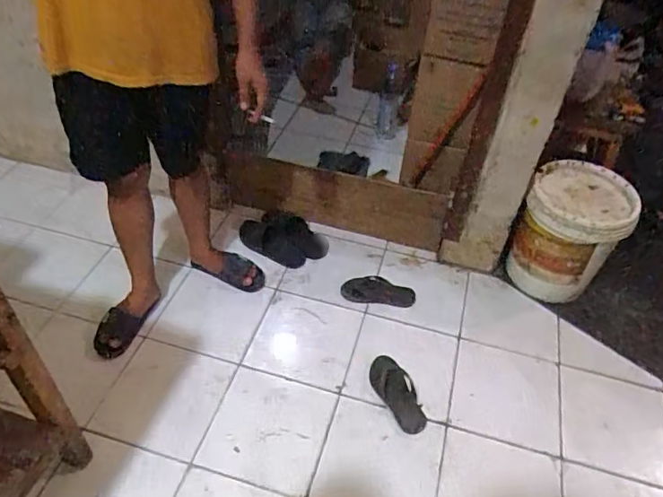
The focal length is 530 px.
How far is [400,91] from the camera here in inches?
86.47

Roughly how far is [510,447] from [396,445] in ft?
1.020

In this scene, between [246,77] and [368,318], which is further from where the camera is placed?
[368,318]

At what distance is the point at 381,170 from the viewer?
2202 mm

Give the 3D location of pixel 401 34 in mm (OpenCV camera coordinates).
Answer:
(269, -820, 2014)

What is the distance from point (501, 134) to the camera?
1.449 meters

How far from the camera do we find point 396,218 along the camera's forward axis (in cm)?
181.4

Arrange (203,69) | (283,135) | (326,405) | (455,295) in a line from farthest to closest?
1. (283,135)
2. (455,295)
3. (326,405)
4. (203,69)

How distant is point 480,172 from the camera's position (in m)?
1.562

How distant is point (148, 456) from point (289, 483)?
1.168 feet

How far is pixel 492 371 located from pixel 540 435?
214mm

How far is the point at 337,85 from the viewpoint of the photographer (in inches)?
94.74

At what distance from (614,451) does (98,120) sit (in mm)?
1498

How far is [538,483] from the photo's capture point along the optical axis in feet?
4.261

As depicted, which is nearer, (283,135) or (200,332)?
(200,332)

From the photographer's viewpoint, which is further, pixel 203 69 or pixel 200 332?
pixel 200 332

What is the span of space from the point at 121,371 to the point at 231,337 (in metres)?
0.311

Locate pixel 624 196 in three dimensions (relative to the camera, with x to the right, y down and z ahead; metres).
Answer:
(0.847, -0.149, 1.514)

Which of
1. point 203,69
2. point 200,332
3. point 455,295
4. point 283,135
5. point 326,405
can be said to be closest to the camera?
point 203,69

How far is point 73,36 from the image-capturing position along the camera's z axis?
1.038 m

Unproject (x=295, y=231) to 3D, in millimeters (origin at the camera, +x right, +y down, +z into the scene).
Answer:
(-125, -58, 1833)

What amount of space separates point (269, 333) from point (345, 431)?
1.276 feet

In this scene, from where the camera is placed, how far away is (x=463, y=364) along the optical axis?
5.078ft
